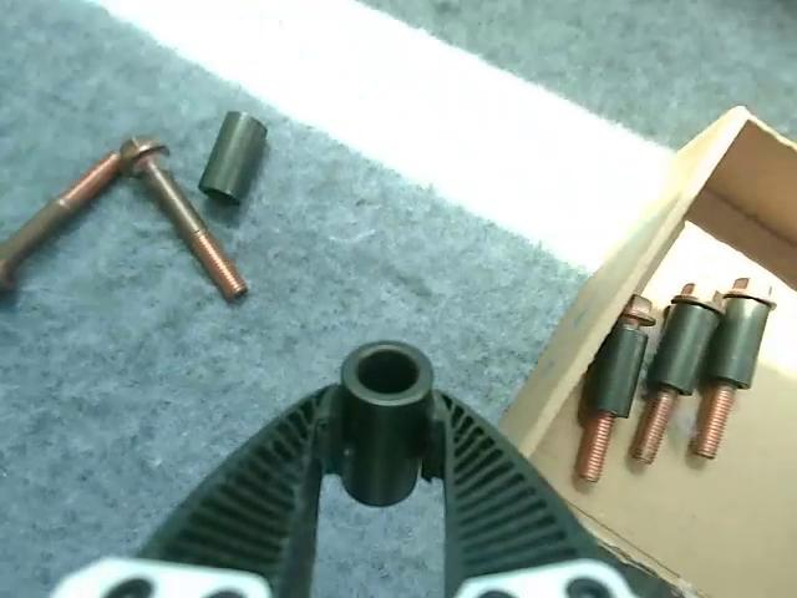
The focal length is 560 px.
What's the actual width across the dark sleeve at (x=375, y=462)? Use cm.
I'd put it at 1.9 cm.
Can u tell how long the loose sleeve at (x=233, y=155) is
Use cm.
About 3.6 cm.
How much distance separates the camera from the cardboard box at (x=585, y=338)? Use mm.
The cardboard box at (x=585, y=338) sits about 190 mm away.
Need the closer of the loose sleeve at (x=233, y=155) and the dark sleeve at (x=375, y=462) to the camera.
The closer one is the dark sleeve.
